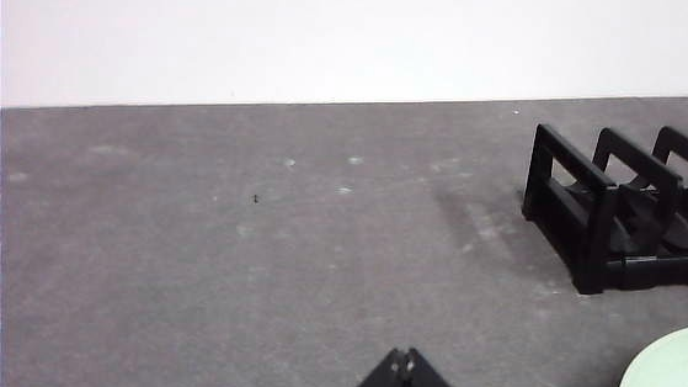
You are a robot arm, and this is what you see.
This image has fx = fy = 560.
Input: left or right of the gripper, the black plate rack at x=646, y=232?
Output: Right
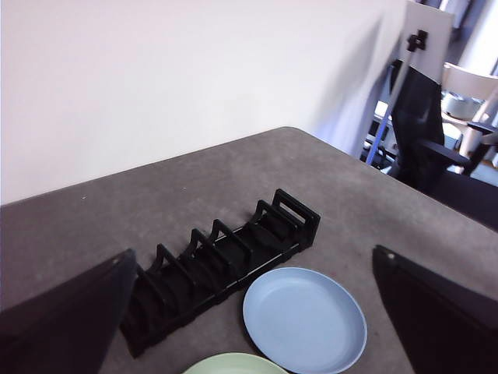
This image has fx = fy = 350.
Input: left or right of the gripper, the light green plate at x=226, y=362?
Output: Left
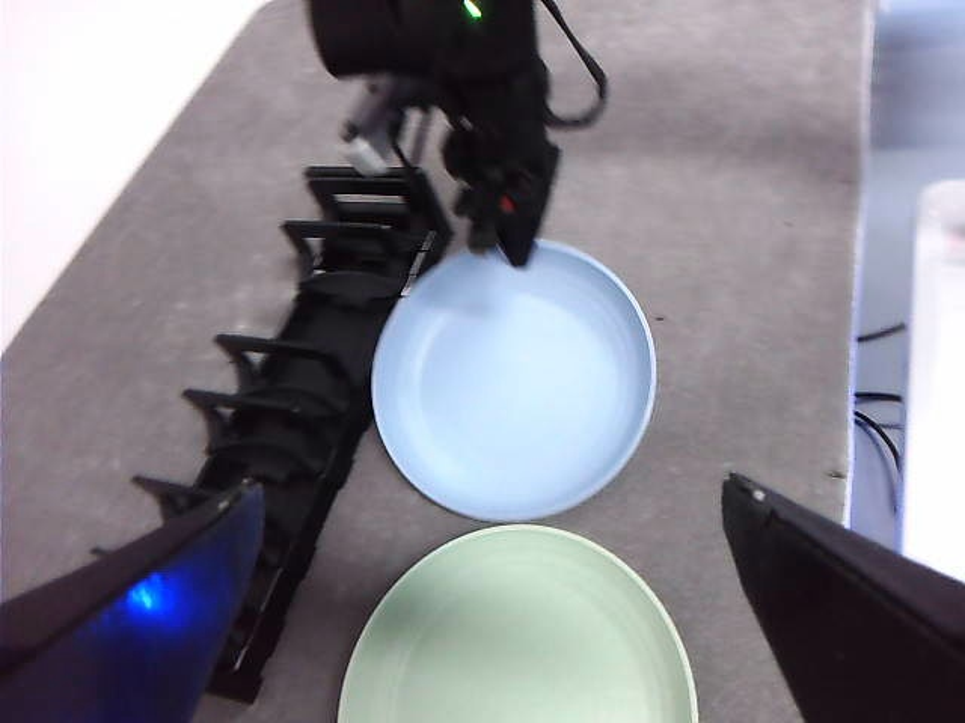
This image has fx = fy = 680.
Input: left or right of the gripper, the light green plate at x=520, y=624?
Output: Right
